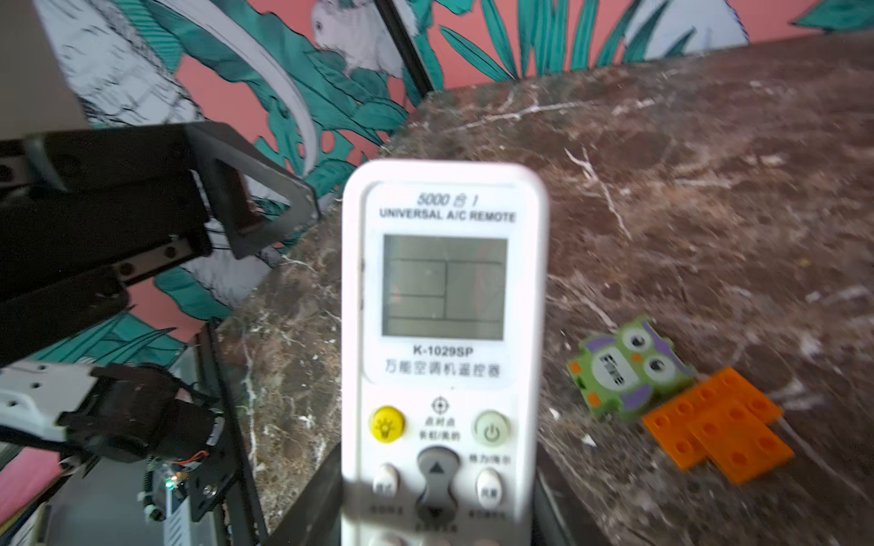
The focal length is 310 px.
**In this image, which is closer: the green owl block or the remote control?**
the remote control

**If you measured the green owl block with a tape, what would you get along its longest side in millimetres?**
70 mm

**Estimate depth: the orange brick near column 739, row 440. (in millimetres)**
169 mm

